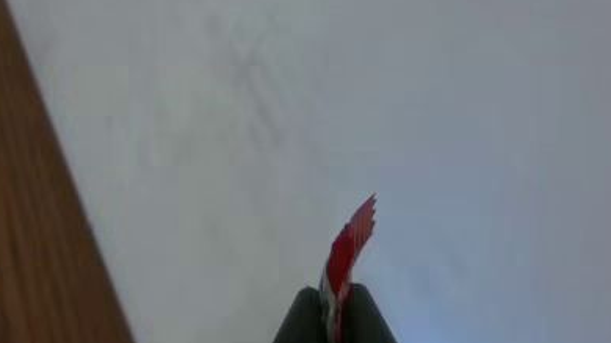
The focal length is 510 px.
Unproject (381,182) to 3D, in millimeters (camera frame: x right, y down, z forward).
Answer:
(31, 4, 205)

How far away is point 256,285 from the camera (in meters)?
0.240

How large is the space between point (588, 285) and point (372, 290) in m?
0.079

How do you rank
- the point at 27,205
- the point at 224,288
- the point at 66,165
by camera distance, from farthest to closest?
1. the point at 66,165
2. the point at 27,205
3. the point at 224,288

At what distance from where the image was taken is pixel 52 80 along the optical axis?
0.348 metres

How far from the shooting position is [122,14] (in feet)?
1.001

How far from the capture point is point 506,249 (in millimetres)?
178

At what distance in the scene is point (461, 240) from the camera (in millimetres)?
186

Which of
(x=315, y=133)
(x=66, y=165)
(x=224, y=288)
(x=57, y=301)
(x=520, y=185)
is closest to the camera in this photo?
(x=520, y=185)

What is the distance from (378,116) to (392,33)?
0.113ft

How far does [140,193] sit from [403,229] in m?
0.160

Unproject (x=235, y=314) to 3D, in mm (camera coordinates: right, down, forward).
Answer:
(-33, 67, 246)

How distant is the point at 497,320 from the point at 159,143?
0.630 ft

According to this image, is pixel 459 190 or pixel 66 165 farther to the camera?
pixel 66 165

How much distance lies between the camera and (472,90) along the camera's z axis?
0.186 meters

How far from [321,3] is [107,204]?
0.178 metres

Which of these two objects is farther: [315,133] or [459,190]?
[315,133]

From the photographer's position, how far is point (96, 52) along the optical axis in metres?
0.319

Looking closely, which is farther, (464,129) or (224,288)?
(224,288)

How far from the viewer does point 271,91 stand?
0.781 feet

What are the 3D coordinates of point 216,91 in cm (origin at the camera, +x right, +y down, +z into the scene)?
(-4.4, -4.1, 25.8)

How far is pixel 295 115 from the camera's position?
0.754 ft

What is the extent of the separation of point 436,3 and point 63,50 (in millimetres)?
259
